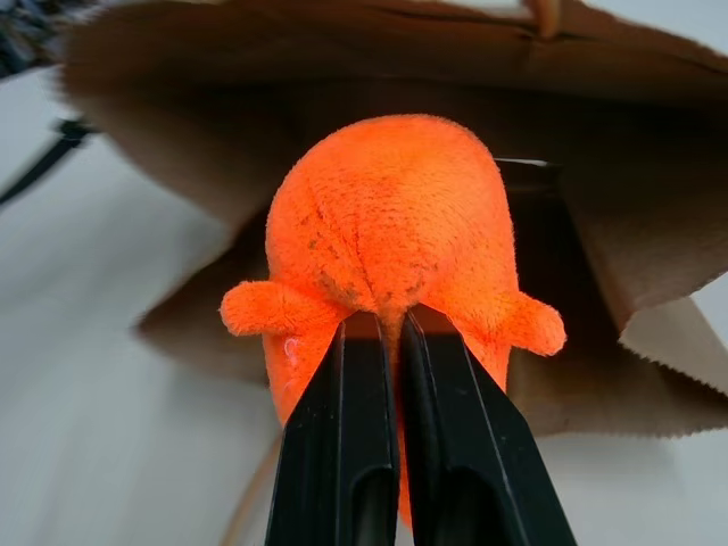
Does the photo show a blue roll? Nope.
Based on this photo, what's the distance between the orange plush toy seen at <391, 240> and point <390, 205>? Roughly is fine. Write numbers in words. Eight millimetres.
